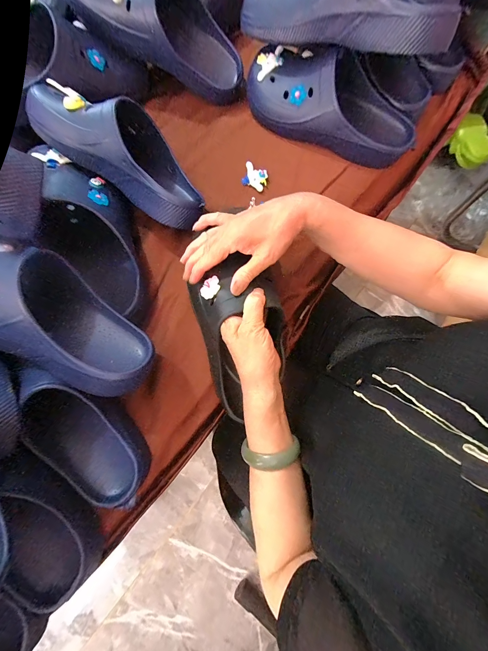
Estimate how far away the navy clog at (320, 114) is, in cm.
43.4
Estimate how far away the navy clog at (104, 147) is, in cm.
39.5
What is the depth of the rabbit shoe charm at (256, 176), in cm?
44.7
